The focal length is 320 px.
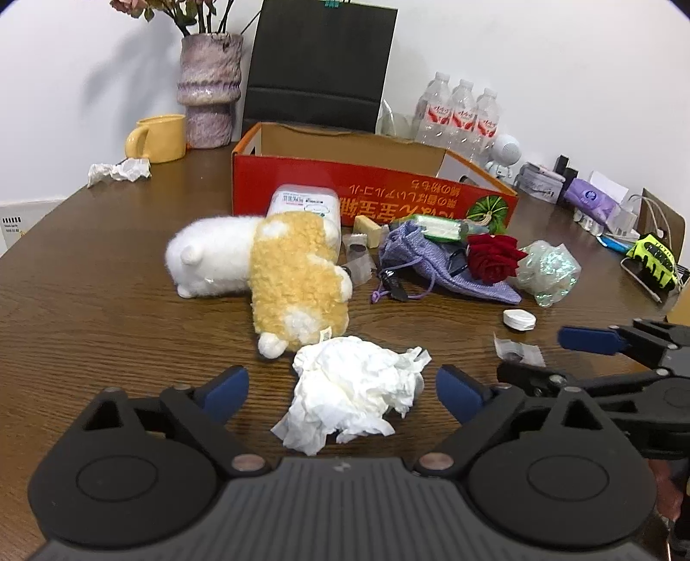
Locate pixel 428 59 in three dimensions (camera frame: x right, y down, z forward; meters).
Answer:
(0.192, -0.518, 0.573)

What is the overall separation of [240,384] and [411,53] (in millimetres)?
740

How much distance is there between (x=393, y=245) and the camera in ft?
0.823

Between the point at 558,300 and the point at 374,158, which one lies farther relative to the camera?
the point at 374,158

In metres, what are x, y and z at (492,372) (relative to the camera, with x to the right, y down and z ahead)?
(0.105, 0.058, 0.204)

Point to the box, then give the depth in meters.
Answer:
(367,190), 0.317 meters

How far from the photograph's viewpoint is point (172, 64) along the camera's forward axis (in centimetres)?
51.7

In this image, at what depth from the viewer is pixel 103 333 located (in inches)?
6.82

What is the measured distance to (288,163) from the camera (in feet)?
0.949

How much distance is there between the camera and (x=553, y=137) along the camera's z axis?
0.684 m

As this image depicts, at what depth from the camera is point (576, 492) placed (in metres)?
0.040

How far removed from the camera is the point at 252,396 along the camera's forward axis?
165 millimetres

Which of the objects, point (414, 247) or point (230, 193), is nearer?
point (414, 247)

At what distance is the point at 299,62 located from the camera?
1.578ft

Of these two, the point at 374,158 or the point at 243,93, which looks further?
the point at 243,93

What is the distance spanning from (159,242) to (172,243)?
96 mm

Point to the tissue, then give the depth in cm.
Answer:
(352,391), 14.7 cm

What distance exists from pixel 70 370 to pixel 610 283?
64.5 centimetres

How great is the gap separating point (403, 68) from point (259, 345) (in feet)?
2.280
